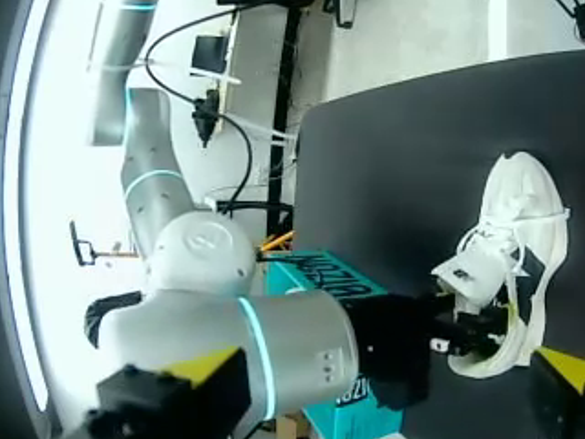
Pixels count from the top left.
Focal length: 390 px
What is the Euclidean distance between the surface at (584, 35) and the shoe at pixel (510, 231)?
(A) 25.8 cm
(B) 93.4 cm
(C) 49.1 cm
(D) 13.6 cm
B

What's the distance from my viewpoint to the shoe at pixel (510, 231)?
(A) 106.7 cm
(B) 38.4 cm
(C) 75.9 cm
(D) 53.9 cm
B

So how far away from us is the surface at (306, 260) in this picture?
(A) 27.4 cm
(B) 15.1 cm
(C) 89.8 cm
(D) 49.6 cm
C

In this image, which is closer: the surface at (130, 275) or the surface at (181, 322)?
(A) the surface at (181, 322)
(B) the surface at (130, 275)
A

